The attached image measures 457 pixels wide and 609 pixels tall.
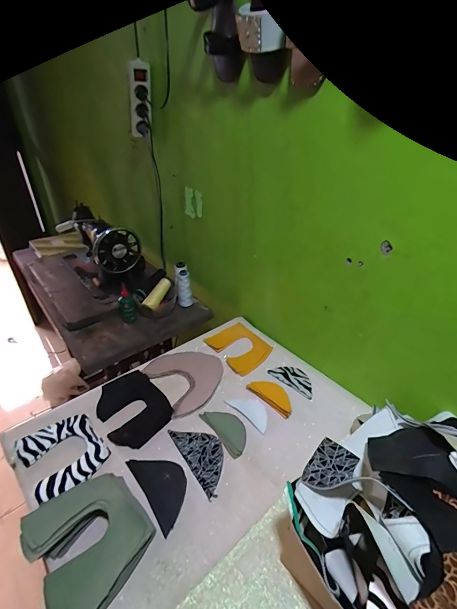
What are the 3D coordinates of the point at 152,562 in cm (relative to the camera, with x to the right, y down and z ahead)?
(-10.9, 36.8, 46.9)

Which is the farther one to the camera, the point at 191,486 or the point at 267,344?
the point at 267,344

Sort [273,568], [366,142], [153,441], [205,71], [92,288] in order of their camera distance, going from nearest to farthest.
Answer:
[273,568]
[366,142]
[153,441]
[205,71]
[92,288]

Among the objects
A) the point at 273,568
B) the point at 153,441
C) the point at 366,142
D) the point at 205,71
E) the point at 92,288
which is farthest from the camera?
the point at 92,288

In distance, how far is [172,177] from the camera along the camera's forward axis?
3.172 feet

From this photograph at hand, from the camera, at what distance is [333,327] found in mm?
694

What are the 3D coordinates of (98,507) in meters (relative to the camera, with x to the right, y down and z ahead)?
(-0.200, 0.311, 0.503)

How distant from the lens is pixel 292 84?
0.559 metres

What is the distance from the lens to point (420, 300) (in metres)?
0.531

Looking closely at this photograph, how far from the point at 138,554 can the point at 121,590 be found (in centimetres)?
4.4

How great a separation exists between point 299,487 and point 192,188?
77.5cm

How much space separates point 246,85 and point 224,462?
0.706m

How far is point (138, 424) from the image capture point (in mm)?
653

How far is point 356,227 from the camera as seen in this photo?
0.573m

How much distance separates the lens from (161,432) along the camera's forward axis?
0.643 m

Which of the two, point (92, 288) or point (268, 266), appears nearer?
point (268, 266)

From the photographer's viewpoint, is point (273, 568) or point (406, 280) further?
point (406, 280)

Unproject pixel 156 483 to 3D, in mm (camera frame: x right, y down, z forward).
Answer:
(-122, 304, 558)

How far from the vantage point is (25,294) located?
1.686 metres

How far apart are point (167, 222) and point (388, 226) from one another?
0.711m

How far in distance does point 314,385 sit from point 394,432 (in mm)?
278

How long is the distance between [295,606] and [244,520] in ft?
0.392

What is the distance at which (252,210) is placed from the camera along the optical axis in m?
0.780
